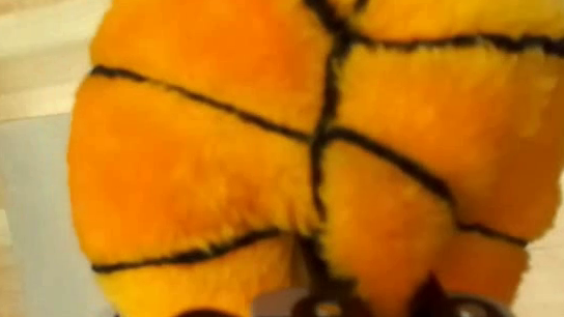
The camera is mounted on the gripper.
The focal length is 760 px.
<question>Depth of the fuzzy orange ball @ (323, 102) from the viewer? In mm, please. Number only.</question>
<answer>138</answer>
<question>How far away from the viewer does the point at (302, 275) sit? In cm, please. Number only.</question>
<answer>14.3</answer>
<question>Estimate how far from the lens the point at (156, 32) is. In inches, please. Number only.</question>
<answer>5.8</answer>
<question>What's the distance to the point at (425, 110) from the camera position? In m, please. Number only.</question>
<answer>0.135</answer>
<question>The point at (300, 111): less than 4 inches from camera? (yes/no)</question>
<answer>No</answer>
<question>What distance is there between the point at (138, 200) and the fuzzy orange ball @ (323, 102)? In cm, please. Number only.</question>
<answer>4.2</answer>
